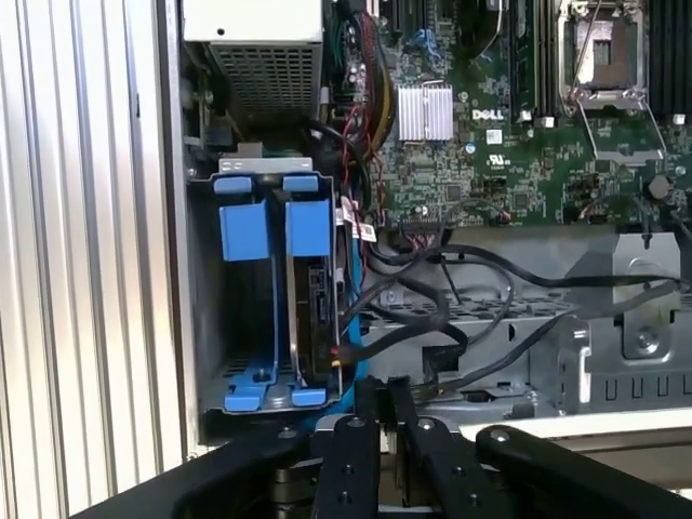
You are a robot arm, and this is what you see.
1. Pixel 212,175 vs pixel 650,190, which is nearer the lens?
pixel 212,175
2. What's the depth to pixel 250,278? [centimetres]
34.0
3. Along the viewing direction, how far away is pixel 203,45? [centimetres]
19.4
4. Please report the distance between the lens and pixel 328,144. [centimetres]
29.2
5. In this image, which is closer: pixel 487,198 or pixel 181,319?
pixel 181,319
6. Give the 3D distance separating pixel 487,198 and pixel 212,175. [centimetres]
23.5
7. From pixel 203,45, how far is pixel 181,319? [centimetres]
12.5
